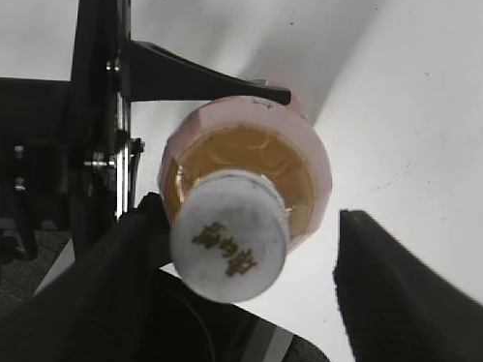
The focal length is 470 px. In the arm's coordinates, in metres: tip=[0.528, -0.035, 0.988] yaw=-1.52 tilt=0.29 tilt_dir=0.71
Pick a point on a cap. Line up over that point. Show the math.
Cap: at (227, 235)
Where the gripper would land: (243, 247)
Gap right in the picture ≈ -0.002 m
Gap up in the picture ≈ 0.007 m
Picture right, in the arm's axes = (cos(yaw), sin(yaw)) = (cos(-1.52), sin(-1.52)) = (0.051, -0.999)
Picture up, in the arm's axes = (-sin(yaw), cos(yaw)) = (0.999, 0.051)
Move = gap right * picture right + gap up * picture up = -0.002 * (0.051, -0.999) + 0.007 * (0.999, 0.051) = (0.007, 0.002) m
New position = tip + move = (0.528, -0.035) + (0.007, 0.002) = (0.535, -0.033) m
Distance to move = sqrt(0.007^2 + 0.002^2) = 0.007 m
Lined up to begin with (within 0.02 m)? 0.007 < 0.02, so yes
